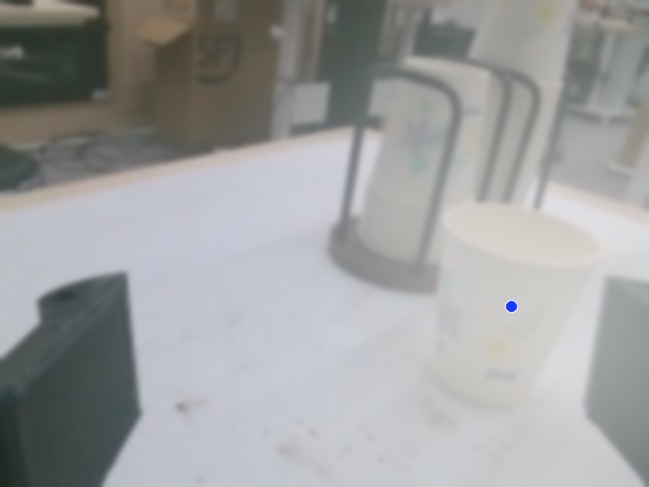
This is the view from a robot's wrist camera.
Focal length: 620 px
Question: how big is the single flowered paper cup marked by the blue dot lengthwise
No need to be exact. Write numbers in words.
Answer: Ten centimetres

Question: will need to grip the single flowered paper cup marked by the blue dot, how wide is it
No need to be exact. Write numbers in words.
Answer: Six centimetres

